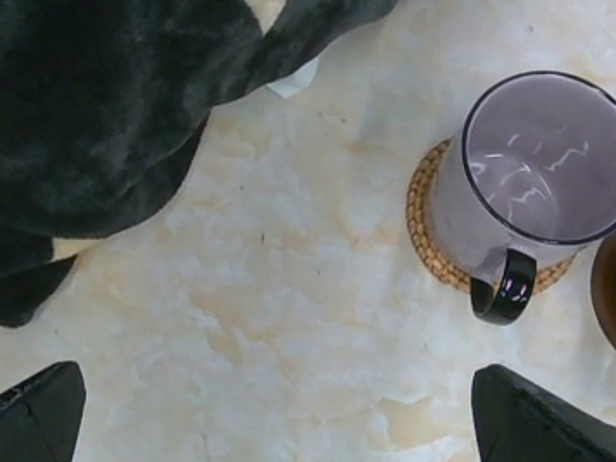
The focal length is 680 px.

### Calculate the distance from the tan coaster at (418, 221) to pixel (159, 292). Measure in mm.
156 mm

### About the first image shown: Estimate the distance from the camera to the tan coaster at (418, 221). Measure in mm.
403 mm

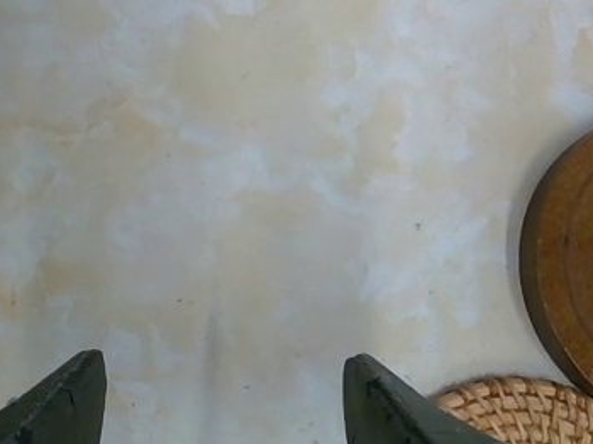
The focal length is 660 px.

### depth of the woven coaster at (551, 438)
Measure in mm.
220 mm

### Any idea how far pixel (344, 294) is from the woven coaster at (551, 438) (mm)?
82 mm

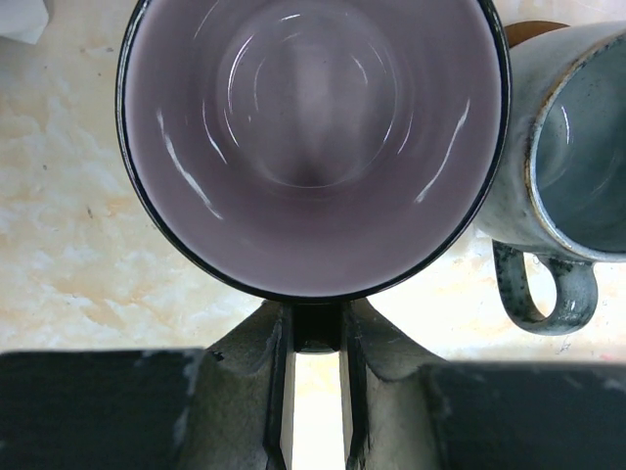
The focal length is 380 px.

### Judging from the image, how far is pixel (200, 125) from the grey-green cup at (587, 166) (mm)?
191 mm

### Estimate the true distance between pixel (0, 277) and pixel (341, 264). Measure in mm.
241 mm

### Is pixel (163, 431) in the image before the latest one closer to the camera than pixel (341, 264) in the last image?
no

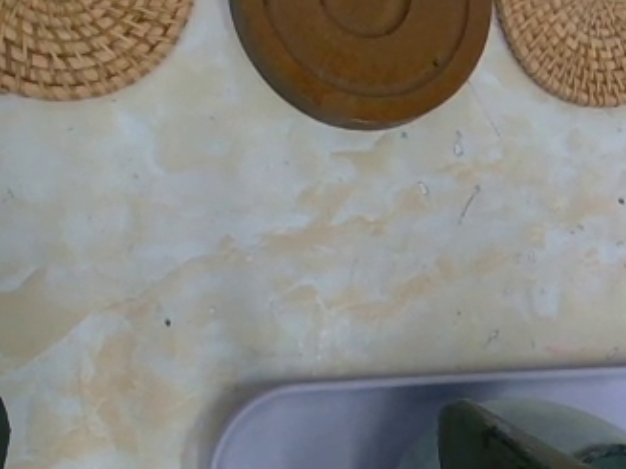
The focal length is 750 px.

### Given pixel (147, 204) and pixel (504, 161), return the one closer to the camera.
pixel (147, 204)

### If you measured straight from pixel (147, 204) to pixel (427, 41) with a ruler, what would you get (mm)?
130 mm

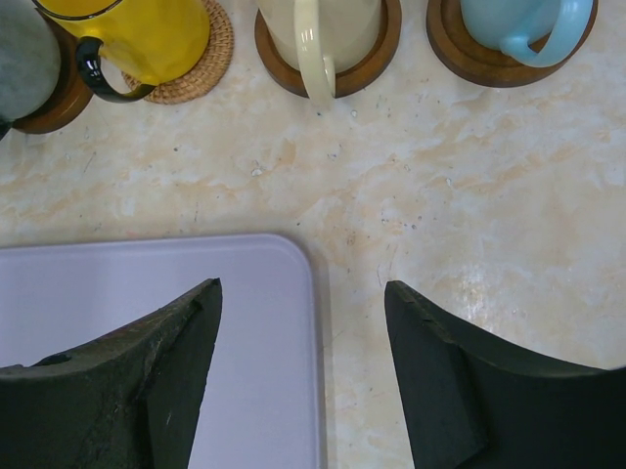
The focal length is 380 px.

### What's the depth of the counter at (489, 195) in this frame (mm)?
259 mm

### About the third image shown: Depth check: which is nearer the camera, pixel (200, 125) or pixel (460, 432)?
pixel (460, 432)

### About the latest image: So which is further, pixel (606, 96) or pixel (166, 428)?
pixel (606, 96)

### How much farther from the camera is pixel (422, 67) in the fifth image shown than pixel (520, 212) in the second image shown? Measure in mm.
39 mm

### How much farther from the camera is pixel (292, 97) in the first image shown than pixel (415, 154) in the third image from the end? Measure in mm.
313 mm

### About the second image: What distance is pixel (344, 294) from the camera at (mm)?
223 mm

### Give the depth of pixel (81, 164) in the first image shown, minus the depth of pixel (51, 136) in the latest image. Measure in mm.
-53 mm

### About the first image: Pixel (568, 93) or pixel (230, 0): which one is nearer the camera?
pixel (230, 0)

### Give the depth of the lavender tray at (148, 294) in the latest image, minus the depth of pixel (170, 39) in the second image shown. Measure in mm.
59 mm

